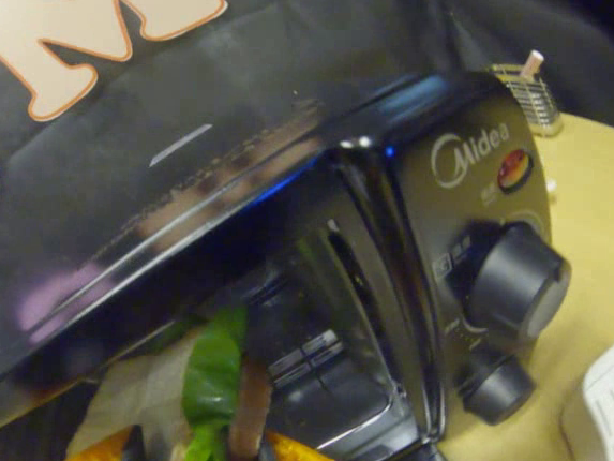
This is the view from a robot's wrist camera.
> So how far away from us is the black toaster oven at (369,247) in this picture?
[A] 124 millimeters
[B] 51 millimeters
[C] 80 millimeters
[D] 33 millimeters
C
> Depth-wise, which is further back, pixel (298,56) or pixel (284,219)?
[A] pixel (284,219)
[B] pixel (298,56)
B
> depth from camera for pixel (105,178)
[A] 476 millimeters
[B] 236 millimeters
A
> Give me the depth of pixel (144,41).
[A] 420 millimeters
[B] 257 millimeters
A
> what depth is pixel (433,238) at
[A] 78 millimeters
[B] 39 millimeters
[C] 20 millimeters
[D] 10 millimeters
A
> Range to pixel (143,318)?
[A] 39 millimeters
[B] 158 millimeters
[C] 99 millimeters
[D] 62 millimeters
D
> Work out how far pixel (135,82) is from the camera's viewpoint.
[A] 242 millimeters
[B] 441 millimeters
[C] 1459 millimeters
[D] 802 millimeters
B
